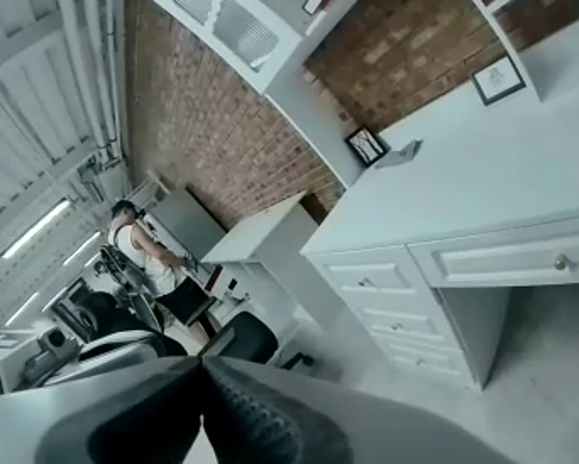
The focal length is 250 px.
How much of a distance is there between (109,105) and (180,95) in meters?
0.949

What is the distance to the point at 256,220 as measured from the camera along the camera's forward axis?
2068mm

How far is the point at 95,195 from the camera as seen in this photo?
140.00 inches

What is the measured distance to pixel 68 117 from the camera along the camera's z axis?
1.993 metres

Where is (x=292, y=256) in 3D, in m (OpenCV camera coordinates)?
(0.018, 0.147, 1.567)

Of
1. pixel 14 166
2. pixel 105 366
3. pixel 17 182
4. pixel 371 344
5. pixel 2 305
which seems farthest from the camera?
pixel 2 305

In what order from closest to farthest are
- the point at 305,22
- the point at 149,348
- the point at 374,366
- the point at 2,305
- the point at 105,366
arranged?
the point at 105,366 < the point at 149,348 < the point at 305,22 < the point at 374,366 < the point at 2,305

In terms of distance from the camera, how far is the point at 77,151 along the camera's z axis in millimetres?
2488

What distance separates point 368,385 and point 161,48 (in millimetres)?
2334

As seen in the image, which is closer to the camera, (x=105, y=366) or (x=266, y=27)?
(x=105, y=366)

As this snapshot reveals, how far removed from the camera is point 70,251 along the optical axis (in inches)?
129.01

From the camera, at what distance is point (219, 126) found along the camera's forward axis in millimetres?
1736

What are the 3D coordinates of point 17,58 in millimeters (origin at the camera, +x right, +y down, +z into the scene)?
(-1652, -1206, 855)

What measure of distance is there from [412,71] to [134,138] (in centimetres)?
310.0

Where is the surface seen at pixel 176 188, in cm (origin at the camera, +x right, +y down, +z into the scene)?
(-146.0, -58.8, 312.5)

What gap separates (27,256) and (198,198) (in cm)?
326.6

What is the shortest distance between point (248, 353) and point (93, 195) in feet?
13.687

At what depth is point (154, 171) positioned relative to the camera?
3.174m

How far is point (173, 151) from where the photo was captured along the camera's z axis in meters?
2.416

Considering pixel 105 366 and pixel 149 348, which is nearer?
pixel 105 366

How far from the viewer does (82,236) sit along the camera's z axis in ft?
11.291

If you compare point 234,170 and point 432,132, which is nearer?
point 432,132

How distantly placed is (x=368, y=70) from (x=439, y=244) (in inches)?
31.21
